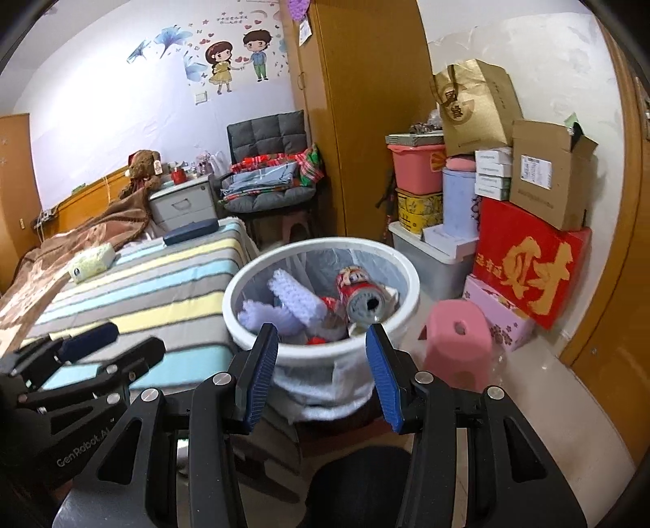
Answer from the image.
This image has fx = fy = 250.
So how far away from us is pixel <147, 359> in this picture? 0.116 m.
Which is closer: pixel <220, 402>, pixel <385, 117>? Pixel <220, 402>.
distance from camera to pixel <116, 228>? 0.995 m.
Is pixel <242, 68> nearer the camera than pixel <229, 336>, or is it the reverse? Pixel <229, 336>.
Work out how far pixel <116, 228> is from pixel <385, 117>. 1.432 m.
depth from camera for pixel <334, 96> 0.824 m.
